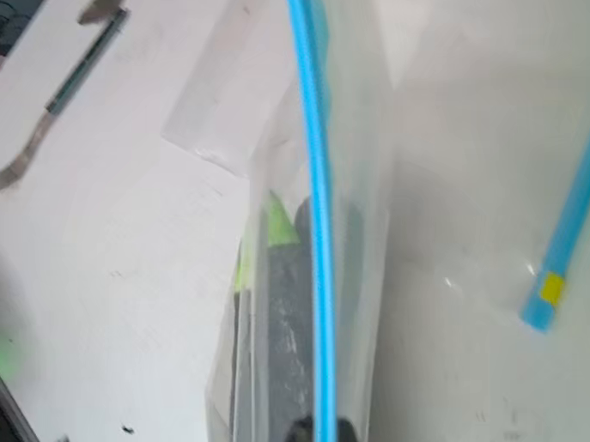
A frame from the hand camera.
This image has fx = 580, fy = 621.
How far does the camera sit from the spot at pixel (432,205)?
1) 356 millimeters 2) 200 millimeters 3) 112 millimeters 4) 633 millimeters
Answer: 1)
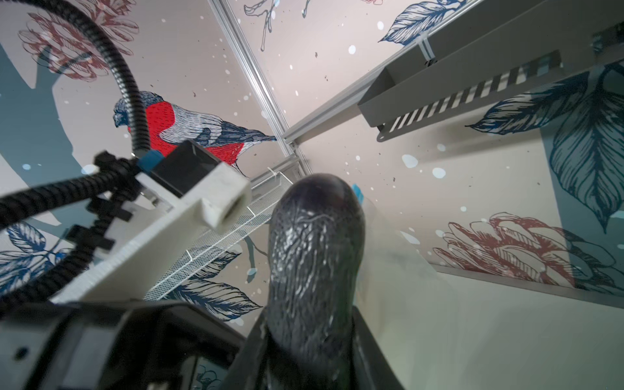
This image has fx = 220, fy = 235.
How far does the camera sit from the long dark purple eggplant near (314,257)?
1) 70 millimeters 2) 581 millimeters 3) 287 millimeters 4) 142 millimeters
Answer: 1)
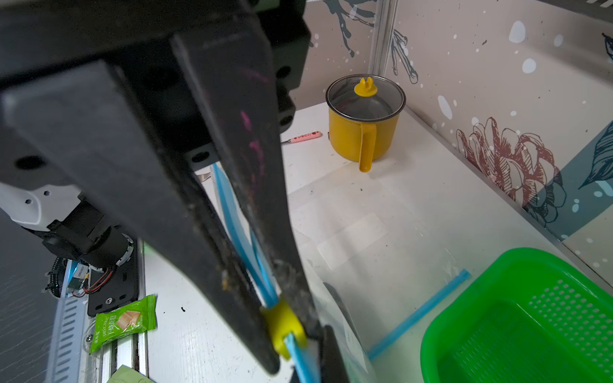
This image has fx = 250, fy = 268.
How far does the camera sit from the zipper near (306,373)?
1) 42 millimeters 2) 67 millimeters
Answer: 2)
